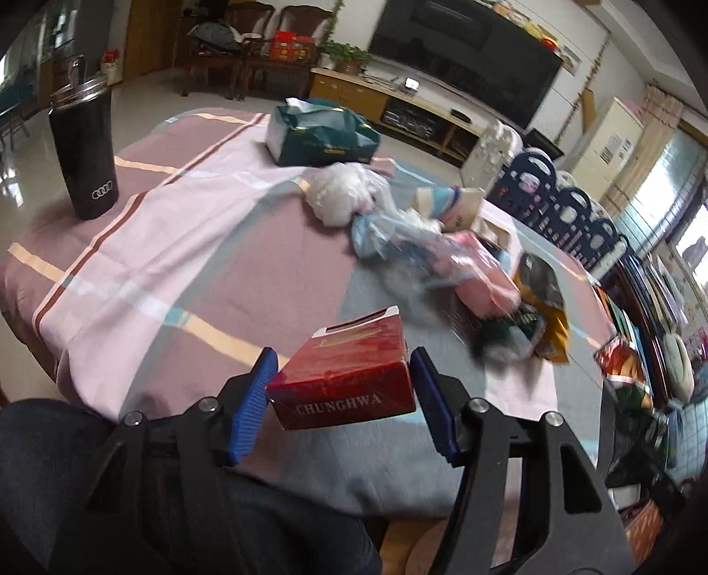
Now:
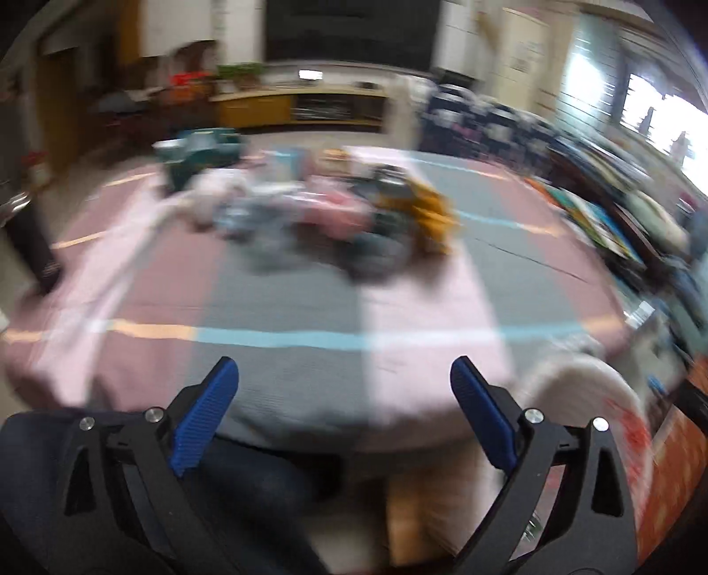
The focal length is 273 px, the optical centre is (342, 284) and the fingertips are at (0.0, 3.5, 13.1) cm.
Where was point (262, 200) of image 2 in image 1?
[411, 232]
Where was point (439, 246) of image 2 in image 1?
[549, 353]
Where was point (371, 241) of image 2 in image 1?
[516, 337]
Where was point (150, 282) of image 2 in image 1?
[249, 277]
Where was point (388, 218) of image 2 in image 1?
[536, 321]
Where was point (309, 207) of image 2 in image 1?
[472, 275]
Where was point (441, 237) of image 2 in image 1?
[561, 349]
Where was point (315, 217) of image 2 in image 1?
[468, 285]
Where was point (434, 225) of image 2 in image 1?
[561, 338]
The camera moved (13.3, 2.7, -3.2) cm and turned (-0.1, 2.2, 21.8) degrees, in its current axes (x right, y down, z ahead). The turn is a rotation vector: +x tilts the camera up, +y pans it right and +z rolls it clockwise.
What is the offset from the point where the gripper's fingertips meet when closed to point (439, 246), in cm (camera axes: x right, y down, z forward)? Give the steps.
Match in image 1: (549, 353)
Lens distortion: too large to triangulate
Depth ≈ 25.3 cm
Right of the camera ≈ 9.5 cm
Down from the camera ≈ -3.7 cm
Offset = (right, down, depth) - fingertips = (9.5, -3.7, 25.3) - (0.0, 3.5, 13.1) = (9.5, -7.2, 12.2) cm
Is that point where the fingertips would close? no
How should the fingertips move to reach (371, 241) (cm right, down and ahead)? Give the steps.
Match in image 1: (516, 337)
Lens distortion: too large to triangulate
Depth ≈ 25.1 cm
Right of the camera = (x - centre x) × depth / focal length = (371 - 342) × 25.1 / 273 = 2.7 cm
Down from the camera = (y - centre y) × depth / focal length = (241 - 284) × 25.1 / 273 = -4.0 cm
Offset = (right, down, depth) - fingertips = (2.7, -4.0, 25.1) - (0.0, 3.5, 13.1) = (2.7, -7.5, 12.0) cm
Is that point where the fingertips would close? no
